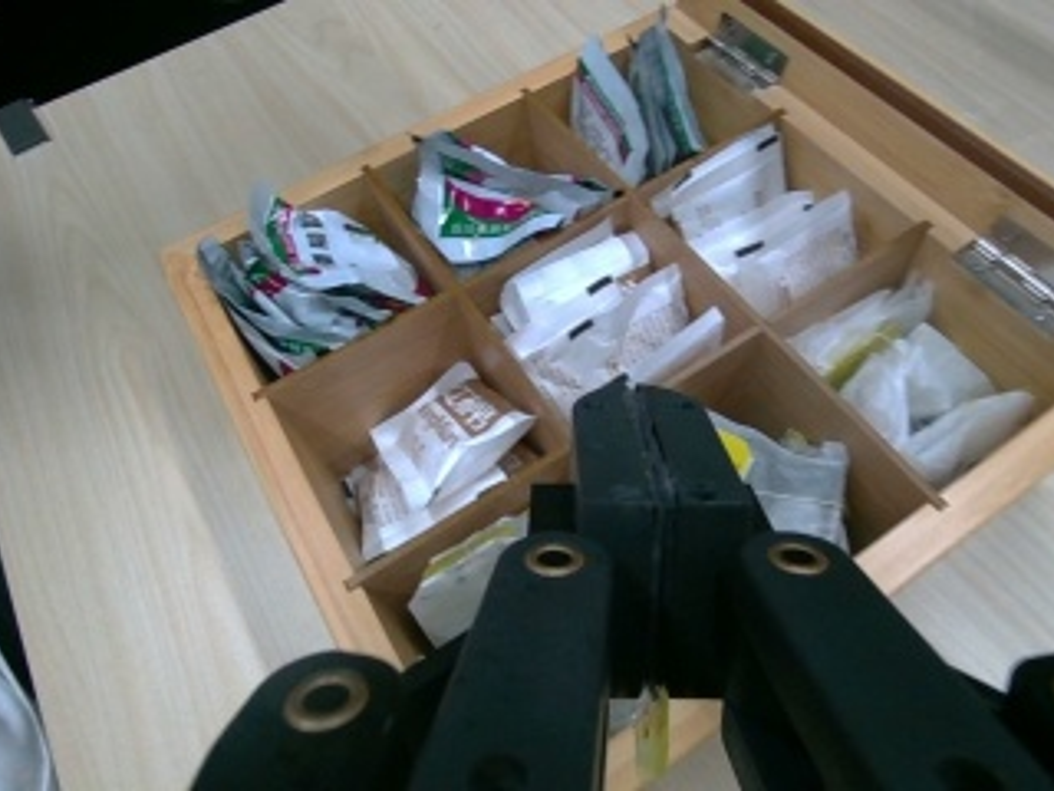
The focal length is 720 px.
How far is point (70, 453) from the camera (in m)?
0.300
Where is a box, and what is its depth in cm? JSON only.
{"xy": [946, 192], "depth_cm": 23.5}
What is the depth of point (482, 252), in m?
0.262
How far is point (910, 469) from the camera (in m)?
0.193
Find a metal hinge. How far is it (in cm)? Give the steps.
Position in the image: (1009, 258)
Edges: (1011, 303), (1048, 249)
Size in pixels = √((1048 − 1011)² + (303 − 249)²) = 65 px
Actual size ≈ 1.9 cm
Depth = focal length × actual size ÷ size in pixels = 720 × 1.9 ÷ 65 = 21.0 cm
